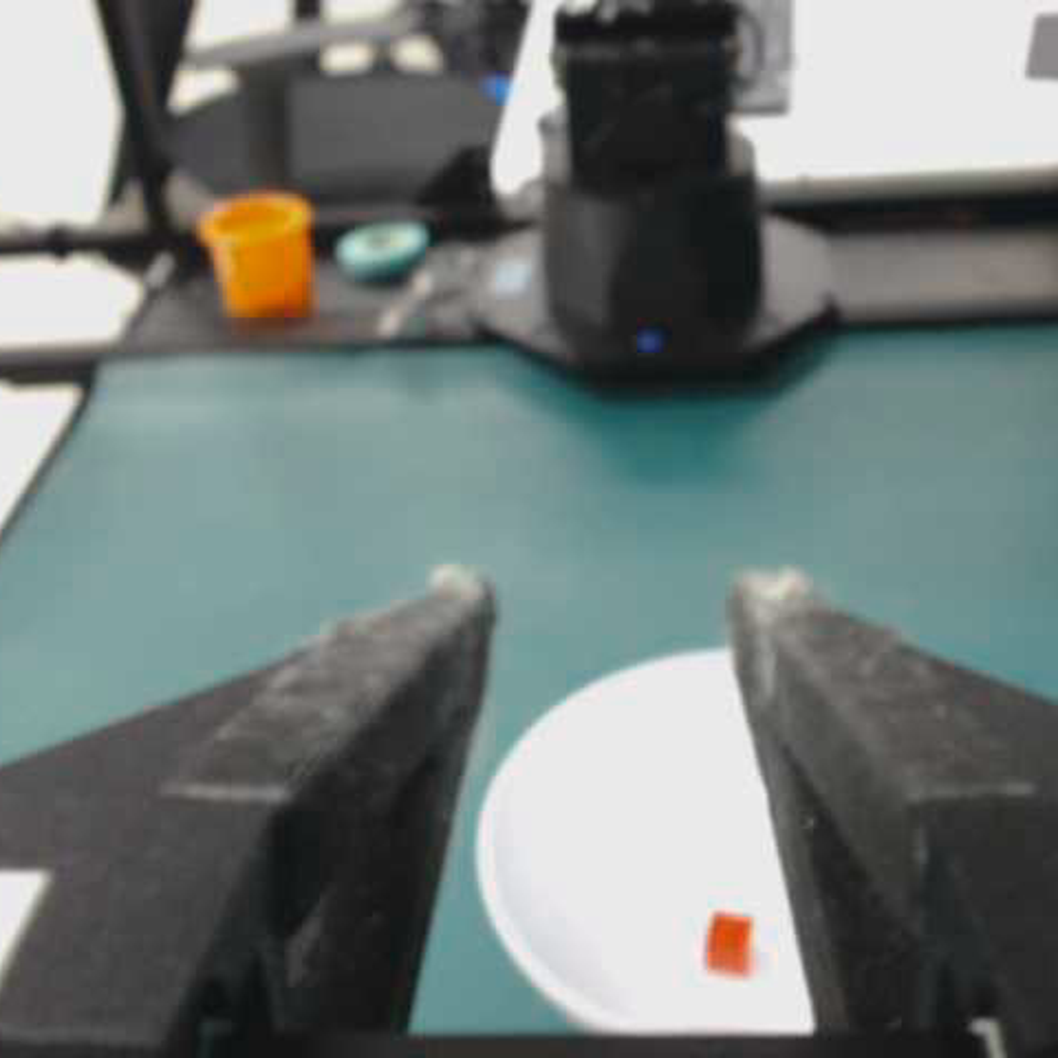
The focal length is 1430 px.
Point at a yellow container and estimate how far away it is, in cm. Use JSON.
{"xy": [252, 232], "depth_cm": 84.8}
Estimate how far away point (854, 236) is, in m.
0.938
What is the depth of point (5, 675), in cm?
60.5
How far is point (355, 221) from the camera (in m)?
0.925
